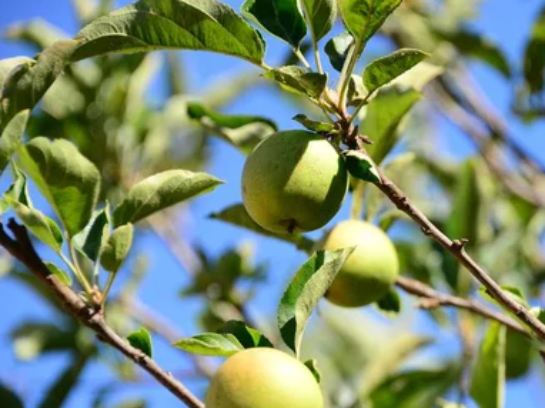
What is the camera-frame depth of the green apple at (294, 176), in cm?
237.6
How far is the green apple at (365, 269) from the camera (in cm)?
248.0
